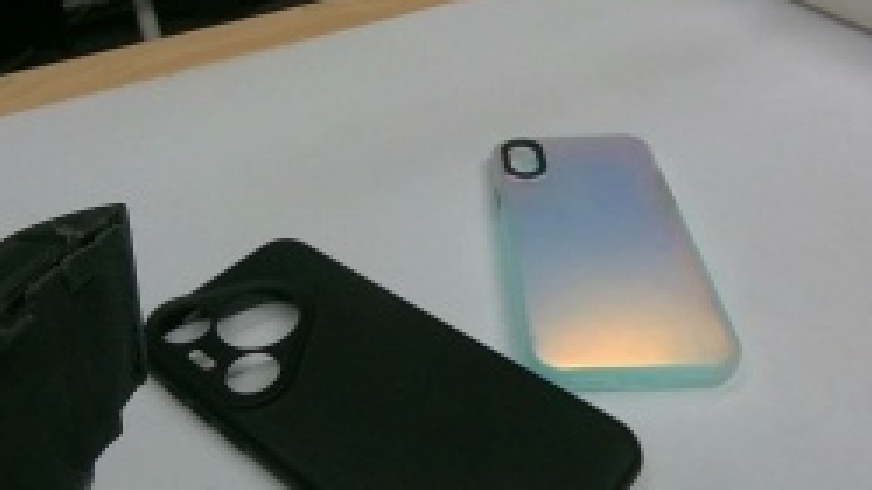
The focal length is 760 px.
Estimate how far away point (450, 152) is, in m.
0.365
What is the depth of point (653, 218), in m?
0.313
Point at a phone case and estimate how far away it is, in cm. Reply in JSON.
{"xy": [618, 309], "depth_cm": 26.9}
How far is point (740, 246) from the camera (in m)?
0.310
